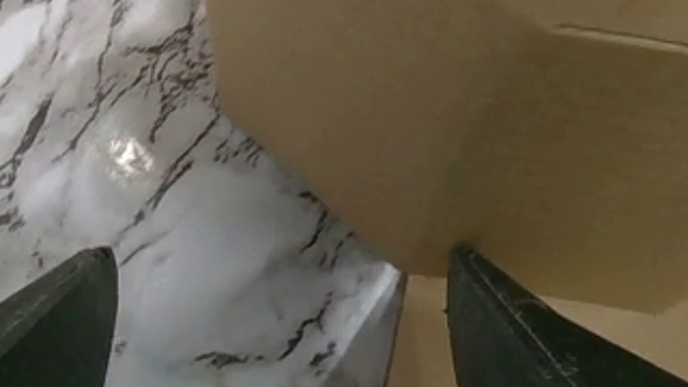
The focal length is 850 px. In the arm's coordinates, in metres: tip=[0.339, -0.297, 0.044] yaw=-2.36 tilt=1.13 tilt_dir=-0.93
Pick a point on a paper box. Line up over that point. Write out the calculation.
Paper box: pixel (364, 50)
Where the gripper would land: (251, 283)
Offset right in the image ≈ 0.002 m
Offset up in the image ≈ 0.026 m
Image right, in the arm's axes = (cos(yaw), sin(yaw)) = (cos(-2.36), sin(-2.36)) = (-0.710, -0.704)
Image up, in the arm's axes = (-sin(yaw), cos(yaw)) = (0.704, -0.710)
Move = offset right × image right + offset up × image up = 0.002 × (-0.710, -0.704) + 0.026 × (0.704, -0.710) = (0.017, -0.020) m
Target = tip + move = (0.339, -0.297) + (0.017, -0.020) = (0.356, -0.317) m
Distance to move = √(0.017² + (-0.020)²) = 0.026 m
Lined up already (within 0.02 m)? 0.026 ≥ 0.02, so no
